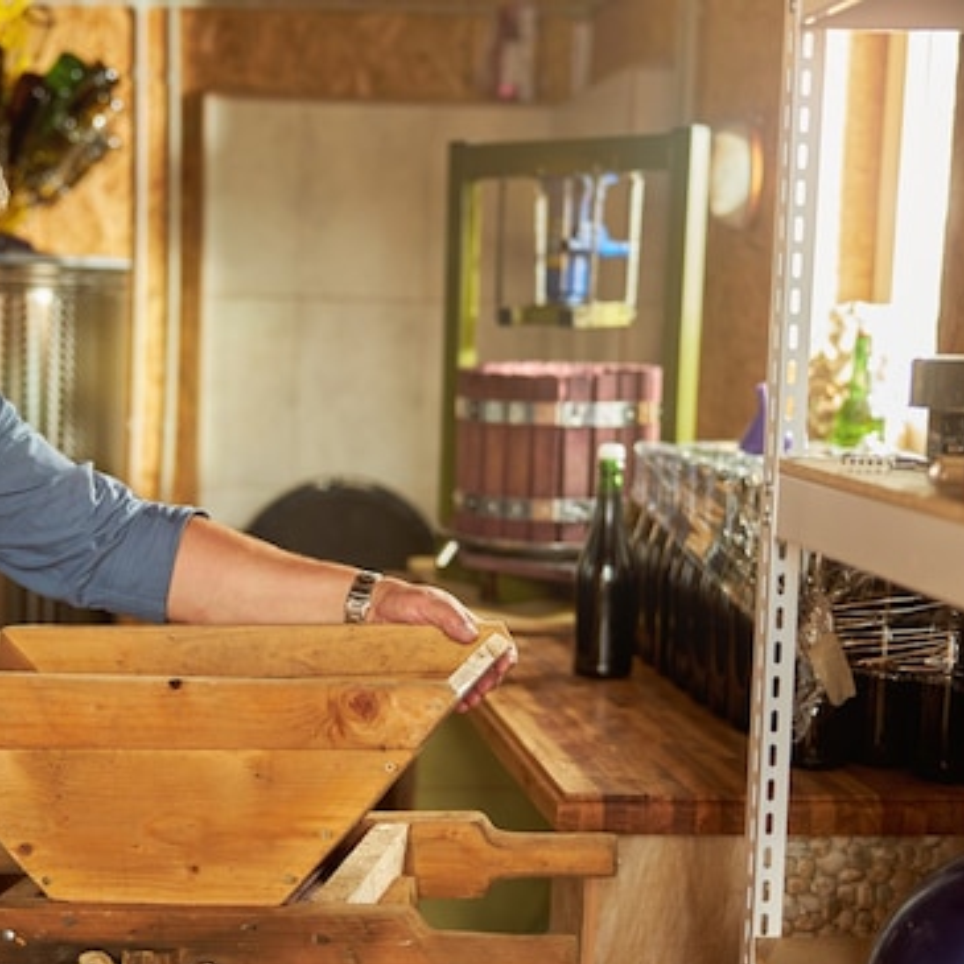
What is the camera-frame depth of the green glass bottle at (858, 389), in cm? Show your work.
Opposite edges: (869, 333), (839, 447)
True size across the view ~ 18.1 cm
Size in the image = sqrt((869 - 839)**2 + (447 - 333)**2) = 118 px
Focal length ~ 1900 px
Distance from the camera = focal length * true size / size in the image = 1900 * 18.1 / 118 = 291.4 cm
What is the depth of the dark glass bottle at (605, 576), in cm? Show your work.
Opposite edges: (605, 443), (604, 680)
True size across the view ~ 38.4 cm
Size in the image = sqrt((605 - 604)**2 + (680 - 443)**2) = 237 px
Distance from the camera = focal length * true size / size in the image = 1900 * 38.4 / 237 = 307.8 cm
